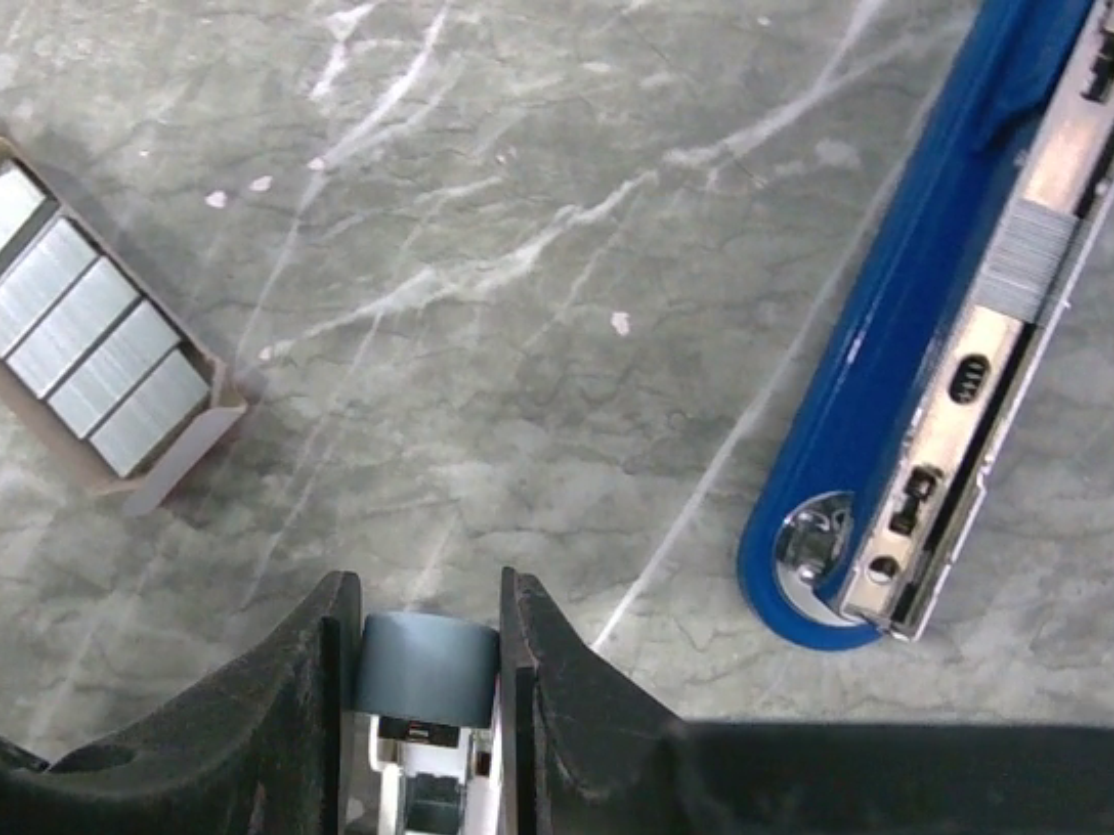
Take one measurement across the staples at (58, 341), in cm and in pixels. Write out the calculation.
Actual size ≈ 3.3 cm
Opposite edges: (23, 379), (120, 276)
Apparent size = √((120 − 23)² + (379 − 276)²) = 141 px
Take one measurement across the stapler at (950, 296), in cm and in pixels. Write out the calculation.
Actual size ≈ 3.8 cm
Opposite edges: (867, 257), (1047, 342)
Apparent size = √((1047 − 867)² + (342 − 257)²) = 199 px
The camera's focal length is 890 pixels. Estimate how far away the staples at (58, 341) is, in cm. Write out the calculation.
Depth = focal length × actual size / apparent size = 890 × 3.3 / 141 = 20.8 cm
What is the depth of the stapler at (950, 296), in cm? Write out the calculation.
Depth = focal length × actual size / apparent size = 890 × 3.8 / 199 = 17.0 cm
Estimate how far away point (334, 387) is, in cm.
20.0
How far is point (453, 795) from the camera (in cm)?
18.0
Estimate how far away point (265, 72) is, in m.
0.192
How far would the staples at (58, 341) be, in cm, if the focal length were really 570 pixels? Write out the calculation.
Depth = focal length × actual size / apparent size = 570 × 3.3 / 141 = 13.3 cm
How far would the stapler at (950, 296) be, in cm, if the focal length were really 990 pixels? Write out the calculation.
Depth = focal length × actual size / apparent size = 990 × 3.8 / 199 = 18.9 cm
